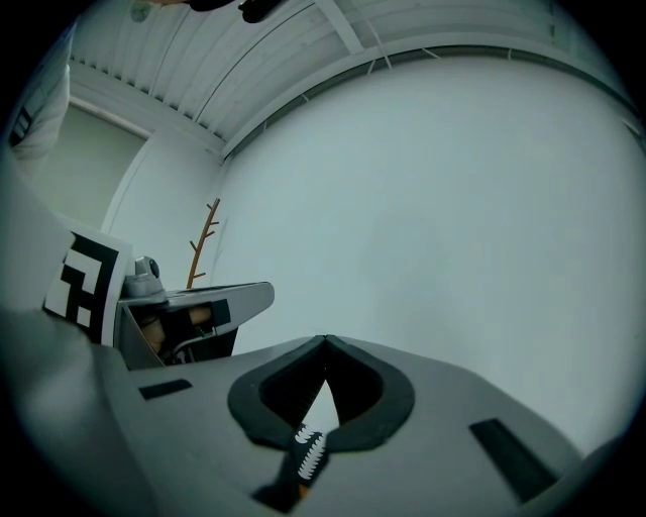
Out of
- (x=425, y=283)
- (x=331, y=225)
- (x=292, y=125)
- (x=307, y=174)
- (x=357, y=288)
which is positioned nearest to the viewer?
(x=425, y=283)

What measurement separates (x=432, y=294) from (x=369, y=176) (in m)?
0.434

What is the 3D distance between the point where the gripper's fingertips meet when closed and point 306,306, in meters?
0.399

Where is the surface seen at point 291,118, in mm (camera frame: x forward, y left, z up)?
(1075, 318, 1253)

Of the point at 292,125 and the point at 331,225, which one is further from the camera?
the point at 292,125

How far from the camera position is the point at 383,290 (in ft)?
1.248

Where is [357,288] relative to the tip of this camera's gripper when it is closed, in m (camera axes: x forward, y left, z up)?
(0.311, -0.096, -0.036)

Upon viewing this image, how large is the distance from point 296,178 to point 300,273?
503 mm

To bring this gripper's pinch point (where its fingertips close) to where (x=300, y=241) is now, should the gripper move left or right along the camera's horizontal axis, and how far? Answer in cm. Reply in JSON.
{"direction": "left", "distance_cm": 9.4}

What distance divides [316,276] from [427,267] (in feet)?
1.084

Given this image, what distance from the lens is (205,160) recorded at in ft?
4.430

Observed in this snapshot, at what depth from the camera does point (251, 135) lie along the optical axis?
141.9 centimetres

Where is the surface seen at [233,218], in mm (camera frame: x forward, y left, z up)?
(961, 656, 270)

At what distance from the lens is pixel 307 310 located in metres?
0.479

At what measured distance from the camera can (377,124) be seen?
1.811ft

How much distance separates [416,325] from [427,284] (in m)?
0.104

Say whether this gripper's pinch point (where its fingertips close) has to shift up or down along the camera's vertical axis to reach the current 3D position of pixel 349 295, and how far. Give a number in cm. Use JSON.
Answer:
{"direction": "down", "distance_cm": 5.7}

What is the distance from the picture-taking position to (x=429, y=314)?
30.6 cm

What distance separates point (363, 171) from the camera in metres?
0.520

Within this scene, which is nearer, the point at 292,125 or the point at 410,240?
the point at 410,240

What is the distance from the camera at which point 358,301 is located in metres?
0.405

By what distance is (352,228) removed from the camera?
18.90 inches

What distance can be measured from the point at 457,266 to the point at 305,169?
2.472ft

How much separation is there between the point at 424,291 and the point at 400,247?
129mm

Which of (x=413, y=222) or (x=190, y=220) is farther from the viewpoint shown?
(x=190, y=220)

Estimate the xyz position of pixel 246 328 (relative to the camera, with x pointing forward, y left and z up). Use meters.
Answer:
(0.603, 0.359, -0.325)

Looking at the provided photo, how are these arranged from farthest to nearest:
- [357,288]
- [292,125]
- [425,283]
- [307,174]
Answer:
[292,125], [307,174], [357,288], [425,283]
